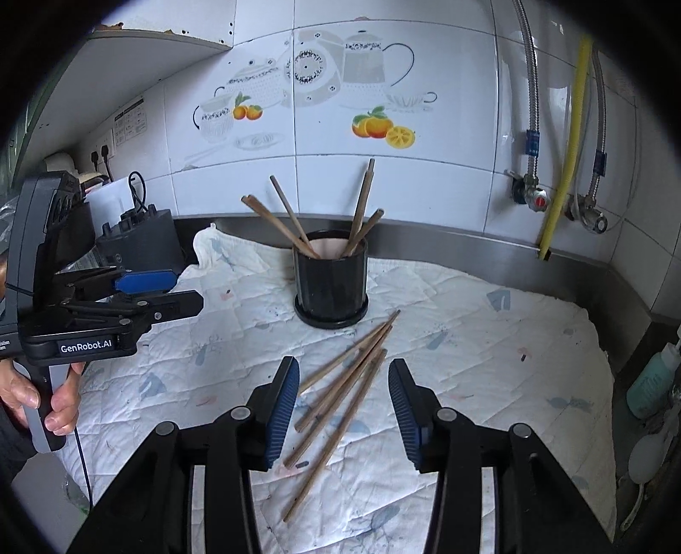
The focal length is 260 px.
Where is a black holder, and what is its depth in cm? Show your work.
Pixel: (332, 298)
Edges: (296, 285), (365, 283)
Span in pixels = sqrt((365 - 296)^2 + (285 - 283)^2) = 69 px
Real span: about 9.7 cm
Distance = focal length * real span / span in pixels = 260 * 9.7 / 69 = 36.6 cm
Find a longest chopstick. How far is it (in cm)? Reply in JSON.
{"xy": [332, 445], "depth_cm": 22.5}
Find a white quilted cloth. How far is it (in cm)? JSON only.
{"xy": [505, 356], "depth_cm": 31.1}
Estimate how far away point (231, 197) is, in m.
0.475
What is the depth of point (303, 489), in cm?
18.4
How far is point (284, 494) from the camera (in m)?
0.182
